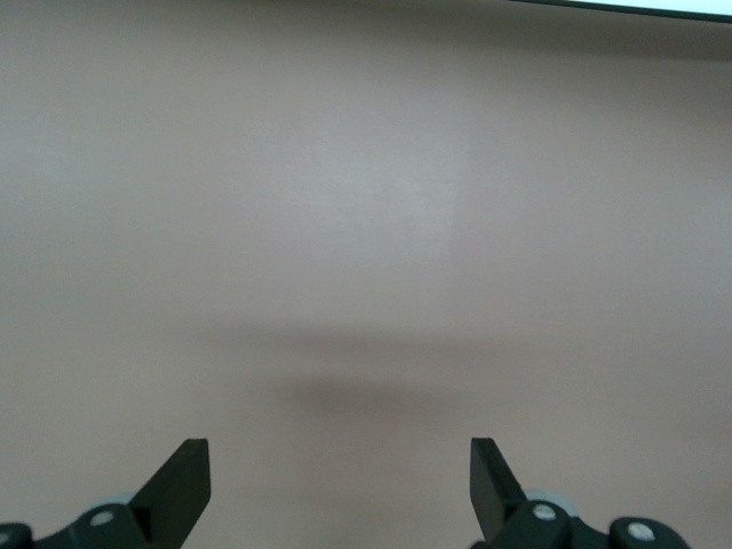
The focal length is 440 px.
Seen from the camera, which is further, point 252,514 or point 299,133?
point 252,514

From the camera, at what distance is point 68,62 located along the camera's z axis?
561mm

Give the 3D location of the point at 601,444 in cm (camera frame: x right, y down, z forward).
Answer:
(31.4, 22.4, 59.7)

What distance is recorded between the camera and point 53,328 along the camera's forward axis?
594mm

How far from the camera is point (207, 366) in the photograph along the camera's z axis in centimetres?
59.7

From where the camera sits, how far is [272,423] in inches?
23.69

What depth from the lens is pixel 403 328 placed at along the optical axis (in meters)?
0.587

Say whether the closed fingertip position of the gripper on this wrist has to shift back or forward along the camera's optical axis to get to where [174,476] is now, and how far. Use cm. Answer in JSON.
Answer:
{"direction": "back", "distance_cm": 3.9}

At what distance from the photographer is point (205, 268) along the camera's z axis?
58.4 cm

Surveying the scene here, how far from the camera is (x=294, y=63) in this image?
1.826 ft

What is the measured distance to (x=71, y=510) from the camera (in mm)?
611

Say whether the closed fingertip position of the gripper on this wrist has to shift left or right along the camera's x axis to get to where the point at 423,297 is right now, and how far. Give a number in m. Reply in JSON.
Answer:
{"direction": "right", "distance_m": 0.081}

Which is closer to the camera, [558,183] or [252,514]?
[558,183]

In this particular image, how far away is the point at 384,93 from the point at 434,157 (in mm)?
102

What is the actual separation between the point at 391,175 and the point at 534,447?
412mm

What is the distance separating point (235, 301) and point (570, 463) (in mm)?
503

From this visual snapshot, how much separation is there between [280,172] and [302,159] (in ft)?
0.106

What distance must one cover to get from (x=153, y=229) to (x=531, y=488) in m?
0.616

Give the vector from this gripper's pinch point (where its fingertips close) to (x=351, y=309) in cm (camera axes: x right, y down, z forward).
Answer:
(-1.3, -2.3, 42.1)

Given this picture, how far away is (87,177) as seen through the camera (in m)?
0.575

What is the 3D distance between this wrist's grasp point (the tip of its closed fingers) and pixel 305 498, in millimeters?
512

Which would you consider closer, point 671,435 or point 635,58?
point 635,58

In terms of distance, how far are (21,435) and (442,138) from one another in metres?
0.696

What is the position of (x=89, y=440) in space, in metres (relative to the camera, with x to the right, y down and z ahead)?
(-0.386, 0.223, 0.606)

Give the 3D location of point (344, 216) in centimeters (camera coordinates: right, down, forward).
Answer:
(-3.2, -8.1, 57.4)
